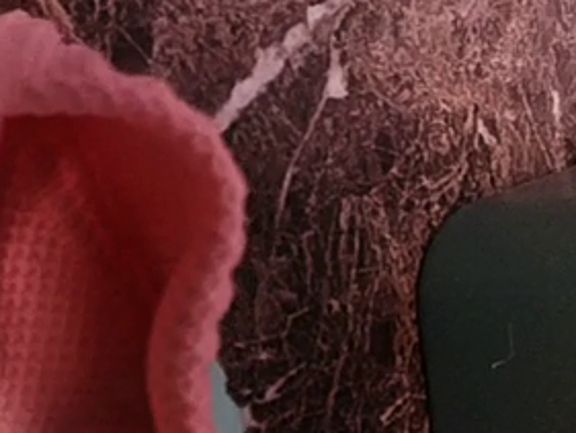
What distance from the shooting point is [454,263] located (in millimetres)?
163

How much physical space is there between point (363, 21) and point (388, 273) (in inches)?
2.42

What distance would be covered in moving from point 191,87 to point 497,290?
0.254 ft

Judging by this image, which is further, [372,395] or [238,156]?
[372,395]

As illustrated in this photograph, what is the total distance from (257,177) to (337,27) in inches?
1.67

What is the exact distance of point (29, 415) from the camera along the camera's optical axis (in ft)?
0.231

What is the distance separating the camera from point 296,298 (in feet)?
0.505

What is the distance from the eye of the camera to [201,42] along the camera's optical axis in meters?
0.140

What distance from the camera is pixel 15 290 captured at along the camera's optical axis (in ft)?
0.228

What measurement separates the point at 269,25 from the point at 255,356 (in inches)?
2.81

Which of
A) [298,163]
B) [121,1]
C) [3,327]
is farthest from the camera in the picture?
[298,163]

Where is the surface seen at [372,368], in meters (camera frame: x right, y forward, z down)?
(0.021, 0.168, 0.037)

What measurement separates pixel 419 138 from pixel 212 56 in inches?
2.42

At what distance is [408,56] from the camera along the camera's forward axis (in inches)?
6.90

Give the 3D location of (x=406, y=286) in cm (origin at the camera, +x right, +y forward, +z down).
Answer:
(3.0, 17.5, 1.7)

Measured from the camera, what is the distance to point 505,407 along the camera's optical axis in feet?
0.494

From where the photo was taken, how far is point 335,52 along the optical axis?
161 mm

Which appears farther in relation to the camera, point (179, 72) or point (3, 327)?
point (179, 72)

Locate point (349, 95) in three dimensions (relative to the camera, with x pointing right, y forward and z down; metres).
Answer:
(0.015, 0.163, -0.028)

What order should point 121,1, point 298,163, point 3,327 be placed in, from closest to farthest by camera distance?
point 3,327
point 121,1
point 298,163

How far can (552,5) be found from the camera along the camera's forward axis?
0.217 metres

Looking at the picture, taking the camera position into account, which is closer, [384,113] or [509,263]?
[509,263]

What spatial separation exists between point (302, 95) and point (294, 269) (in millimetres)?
39
